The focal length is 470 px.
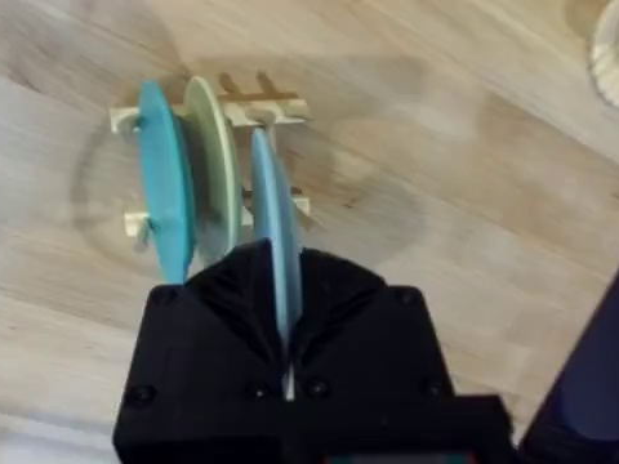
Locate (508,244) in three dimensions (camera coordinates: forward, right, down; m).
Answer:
(0.411, 0.168, 0.010)

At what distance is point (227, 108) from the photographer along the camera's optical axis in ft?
0.994

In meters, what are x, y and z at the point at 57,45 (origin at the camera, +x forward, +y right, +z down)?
(0.275, -0.152, -0.113)

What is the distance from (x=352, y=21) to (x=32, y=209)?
0.247m

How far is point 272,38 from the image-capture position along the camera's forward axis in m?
0.310

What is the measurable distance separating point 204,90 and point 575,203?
1.127 ft

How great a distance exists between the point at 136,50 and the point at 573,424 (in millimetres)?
1152

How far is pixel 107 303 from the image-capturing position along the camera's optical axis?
1.070ft

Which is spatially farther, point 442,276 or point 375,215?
point 442,276

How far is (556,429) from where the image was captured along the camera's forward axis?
1805 millimetres

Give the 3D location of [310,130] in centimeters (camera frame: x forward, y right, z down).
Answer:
(33.4, 0.0, -7.2)

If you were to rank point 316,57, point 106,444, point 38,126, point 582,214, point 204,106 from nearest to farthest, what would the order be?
point 204,106
point 38,126
point 316,57
point 106,444
point 582,214

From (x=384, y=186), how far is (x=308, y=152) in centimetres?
6.6

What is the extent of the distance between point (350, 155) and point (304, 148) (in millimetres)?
35

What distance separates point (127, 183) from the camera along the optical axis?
0.308m

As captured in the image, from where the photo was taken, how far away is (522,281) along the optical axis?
0.426 meters

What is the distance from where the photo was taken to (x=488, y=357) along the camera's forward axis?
0.439 m

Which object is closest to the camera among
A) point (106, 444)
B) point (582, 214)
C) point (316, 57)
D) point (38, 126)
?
point (38, 126)

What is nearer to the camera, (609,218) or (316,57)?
(316,57)

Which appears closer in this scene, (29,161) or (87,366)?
(29,161)

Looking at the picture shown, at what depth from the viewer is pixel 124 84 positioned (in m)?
0.291

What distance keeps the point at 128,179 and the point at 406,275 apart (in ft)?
0.745

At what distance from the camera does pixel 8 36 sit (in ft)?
0.873
